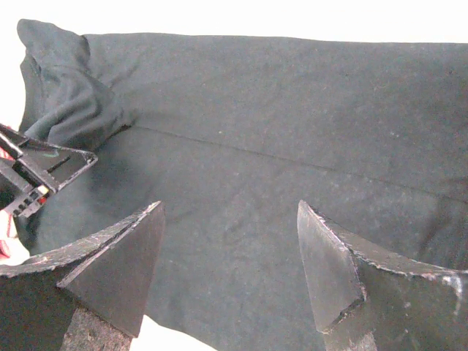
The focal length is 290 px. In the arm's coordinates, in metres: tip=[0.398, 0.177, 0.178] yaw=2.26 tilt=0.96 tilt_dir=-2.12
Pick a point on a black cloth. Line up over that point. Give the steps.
Black cloth: at (252, 126)
Where the gripper would land: (303, 193)
Error right in the picture ≈ -0.055 m
Error up in the picture ≈ 0.072 m
Picture right, in the arm's axes = (cos(yaw), sin(yaw)) = (cos(2.26), sin(2.26)) = (-0.636, 0.772)
Picture up, in the arm's axes = (-sin(yaw), cos(yaw)) = (-0.772, -0.636)
Move = error right * picture right + error up * picture up = -0.055 * (-0.636, 0.772) + 0.072 * (-0.772, -0.636) = (-0.021, -0.088) m
Goal = tip + move = (0.398, 0.177) + (-0.021, -0.088) = (0.377, 0.089) m
Length of the move = sqrt((-0.021)^2 + (-0.088)^2) = 0.090 m
Lined up already (within 0.02 m)? 0.090 >= 0.02, so no
